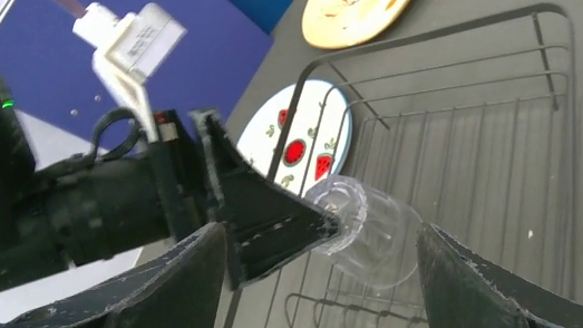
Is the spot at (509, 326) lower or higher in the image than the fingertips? lower
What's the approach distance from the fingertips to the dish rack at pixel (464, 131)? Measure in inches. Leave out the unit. 9.1
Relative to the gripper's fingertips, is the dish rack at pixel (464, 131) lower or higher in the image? higher
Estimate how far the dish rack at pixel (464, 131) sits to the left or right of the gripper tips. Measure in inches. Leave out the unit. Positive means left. -5.3
